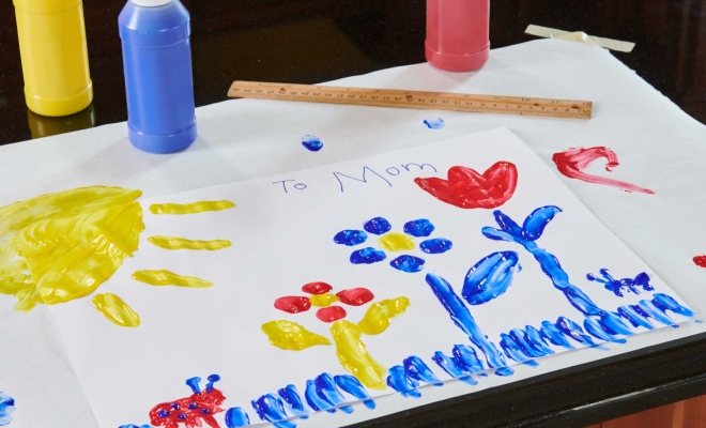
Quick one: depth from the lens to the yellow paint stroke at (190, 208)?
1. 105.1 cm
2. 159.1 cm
1.
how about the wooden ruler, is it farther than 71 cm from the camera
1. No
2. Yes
2.
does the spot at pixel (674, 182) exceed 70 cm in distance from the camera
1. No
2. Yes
2.
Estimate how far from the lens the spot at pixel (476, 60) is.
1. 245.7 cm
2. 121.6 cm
2.
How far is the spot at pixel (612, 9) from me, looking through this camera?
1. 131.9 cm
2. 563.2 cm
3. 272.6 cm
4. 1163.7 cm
1.
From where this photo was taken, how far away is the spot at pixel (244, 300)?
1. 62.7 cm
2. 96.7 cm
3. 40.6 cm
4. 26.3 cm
2.
